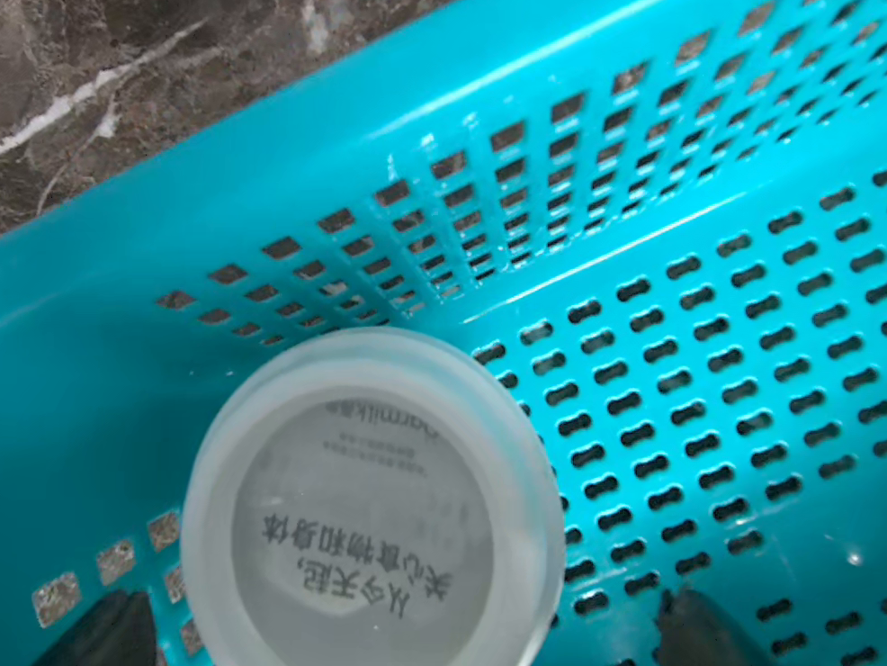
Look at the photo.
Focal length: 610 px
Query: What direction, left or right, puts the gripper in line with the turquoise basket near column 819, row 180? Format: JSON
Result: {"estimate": "right"}
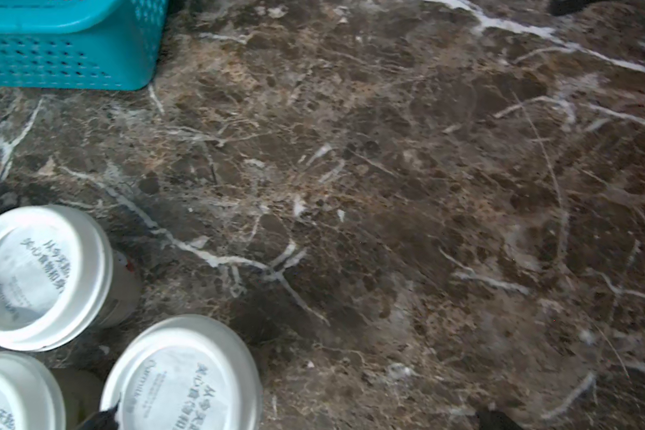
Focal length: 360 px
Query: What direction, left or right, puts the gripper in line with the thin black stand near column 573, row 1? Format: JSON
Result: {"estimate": "right"}
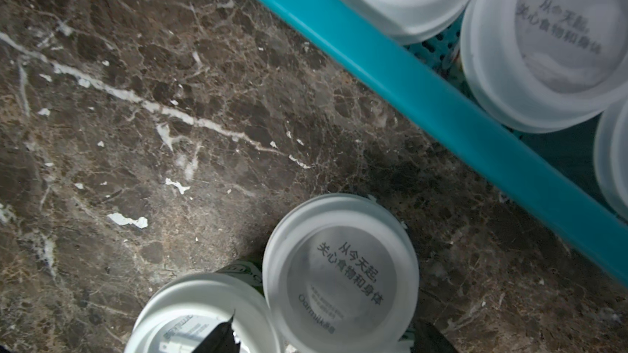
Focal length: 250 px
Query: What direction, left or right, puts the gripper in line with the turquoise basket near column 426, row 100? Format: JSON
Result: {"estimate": "right"}
